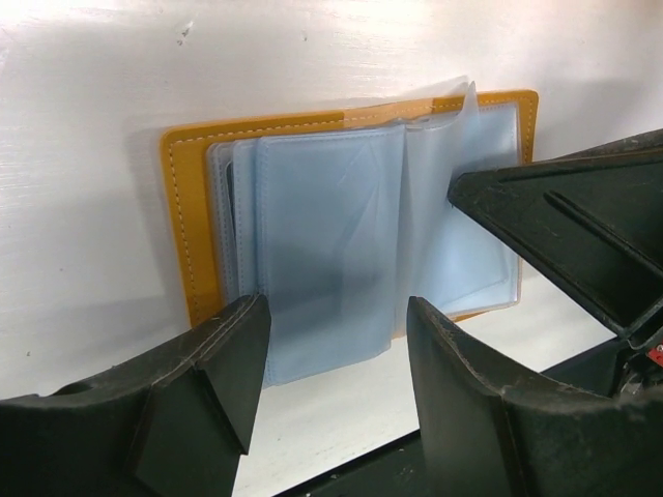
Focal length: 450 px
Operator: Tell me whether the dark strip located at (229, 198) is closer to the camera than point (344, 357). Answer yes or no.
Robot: Yes
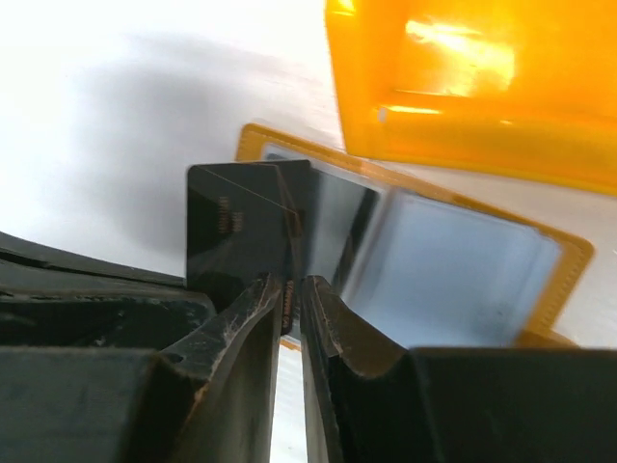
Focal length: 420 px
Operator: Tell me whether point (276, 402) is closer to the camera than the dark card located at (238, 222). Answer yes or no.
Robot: No
